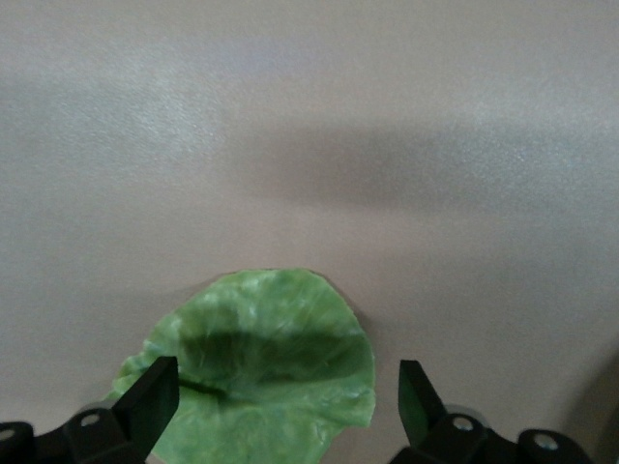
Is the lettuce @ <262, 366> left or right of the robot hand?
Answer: With respect to the fingers, the lettuce @ <262, 366> is located on the left.
